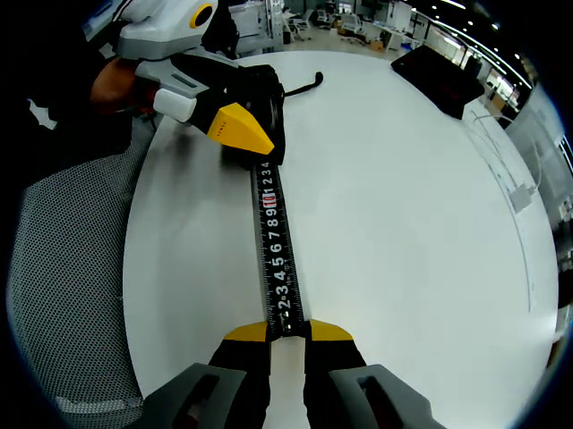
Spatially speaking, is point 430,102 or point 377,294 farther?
point 430,102

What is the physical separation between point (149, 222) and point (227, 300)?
0.117 m

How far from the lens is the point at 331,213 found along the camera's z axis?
0.153 metres

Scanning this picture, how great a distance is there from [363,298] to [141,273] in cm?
19.8

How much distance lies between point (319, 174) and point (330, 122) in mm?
79

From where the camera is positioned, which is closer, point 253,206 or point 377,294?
point 377,294

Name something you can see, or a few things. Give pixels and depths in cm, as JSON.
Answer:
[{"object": "case", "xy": [260, 111], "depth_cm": 13.6}, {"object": "dark blade", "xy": [276, 259], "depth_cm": 12.4}]

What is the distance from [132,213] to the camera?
16.2 cm

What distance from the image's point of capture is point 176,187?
6.65 inches

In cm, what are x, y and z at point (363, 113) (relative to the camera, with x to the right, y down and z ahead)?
(9.6, -14.7, 19.9)

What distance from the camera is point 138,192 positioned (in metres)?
0.171

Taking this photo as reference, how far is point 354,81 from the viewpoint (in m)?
0.232

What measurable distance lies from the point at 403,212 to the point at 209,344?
0.199 m

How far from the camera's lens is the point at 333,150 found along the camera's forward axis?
17.6 cm

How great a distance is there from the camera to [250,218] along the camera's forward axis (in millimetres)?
153

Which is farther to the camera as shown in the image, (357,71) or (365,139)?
(357,71)

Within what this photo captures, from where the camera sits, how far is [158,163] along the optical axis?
0.185 m

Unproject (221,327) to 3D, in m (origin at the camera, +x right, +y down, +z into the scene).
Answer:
(-0.051, 0.076, 0.123)
